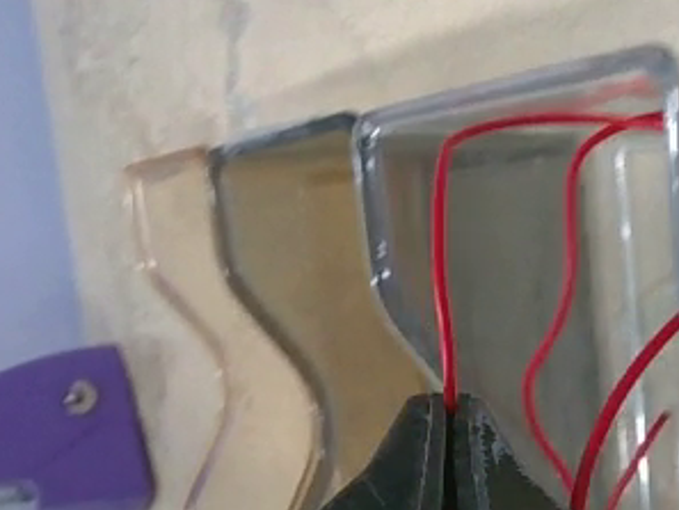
* **distance from camera to point (325,330):** 0.26 metres
* **measured depth of point (227,250):** 0.25 metres
* **Euclidean point (350,213)–point (446,78):** 0.05 metres
